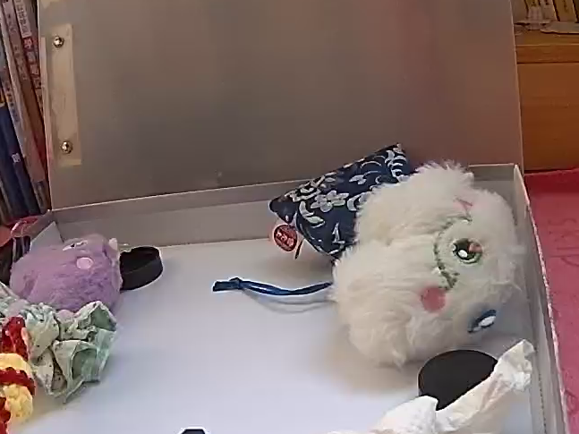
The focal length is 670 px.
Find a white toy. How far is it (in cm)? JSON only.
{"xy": [429, 270], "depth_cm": 25.6}
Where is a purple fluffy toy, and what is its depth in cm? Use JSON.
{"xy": [72, 275], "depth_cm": 31.5}
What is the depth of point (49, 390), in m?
0.270
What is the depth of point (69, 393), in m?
0.278
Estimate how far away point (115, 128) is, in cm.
40.9
